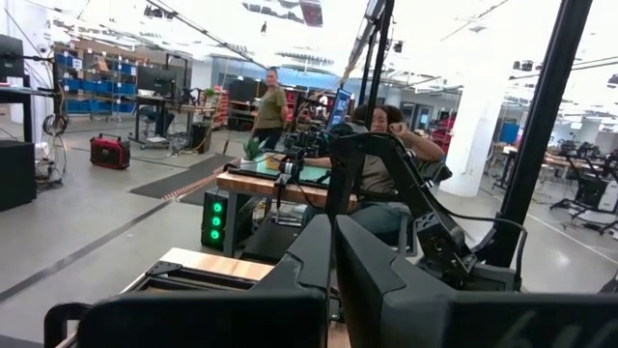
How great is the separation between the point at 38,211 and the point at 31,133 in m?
1.326

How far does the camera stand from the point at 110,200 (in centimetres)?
330.5

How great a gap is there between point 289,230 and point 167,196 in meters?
1.880

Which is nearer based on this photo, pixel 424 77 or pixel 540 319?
pixel 540 319

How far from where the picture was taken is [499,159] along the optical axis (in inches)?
216.68

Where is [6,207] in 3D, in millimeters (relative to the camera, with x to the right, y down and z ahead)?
(-2741, 280, 2783)

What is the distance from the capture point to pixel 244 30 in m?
5.375

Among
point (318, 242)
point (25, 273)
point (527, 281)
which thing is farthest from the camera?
point (527, 281)

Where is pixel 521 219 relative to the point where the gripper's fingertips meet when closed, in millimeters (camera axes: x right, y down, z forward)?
(389, 64, 477)

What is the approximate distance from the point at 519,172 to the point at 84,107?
260.64 inches

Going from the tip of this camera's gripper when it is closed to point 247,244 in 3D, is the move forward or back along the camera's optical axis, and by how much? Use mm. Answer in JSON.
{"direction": "forward", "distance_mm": 2102}

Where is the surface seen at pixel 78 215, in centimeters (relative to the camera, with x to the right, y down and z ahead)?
(-217.2, 36.2, 289.0)

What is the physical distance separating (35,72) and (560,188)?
7866 millimetres

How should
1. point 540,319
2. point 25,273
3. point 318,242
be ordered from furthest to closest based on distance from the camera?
point 25,273 > point 318,242 > point 540,319

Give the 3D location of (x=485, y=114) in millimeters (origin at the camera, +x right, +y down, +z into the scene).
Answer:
(2553, -904, 4554)

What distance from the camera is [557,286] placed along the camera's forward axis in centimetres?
280.3

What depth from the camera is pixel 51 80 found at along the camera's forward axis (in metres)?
3.736

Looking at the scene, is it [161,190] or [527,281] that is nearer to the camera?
[527,281]

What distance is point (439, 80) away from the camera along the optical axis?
16.702ft

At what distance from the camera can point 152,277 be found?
0.697m

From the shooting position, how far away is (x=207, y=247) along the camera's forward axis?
255.5cm

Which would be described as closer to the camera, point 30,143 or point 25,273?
point 25,273

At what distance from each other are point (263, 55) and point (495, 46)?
363.8 cm

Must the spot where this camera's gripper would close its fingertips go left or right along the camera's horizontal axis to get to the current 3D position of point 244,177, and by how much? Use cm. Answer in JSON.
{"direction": "left", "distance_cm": 38.7}

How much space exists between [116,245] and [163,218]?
589mm

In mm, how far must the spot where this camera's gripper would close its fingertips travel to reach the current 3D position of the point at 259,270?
756

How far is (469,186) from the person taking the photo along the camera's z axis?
15.704 ft
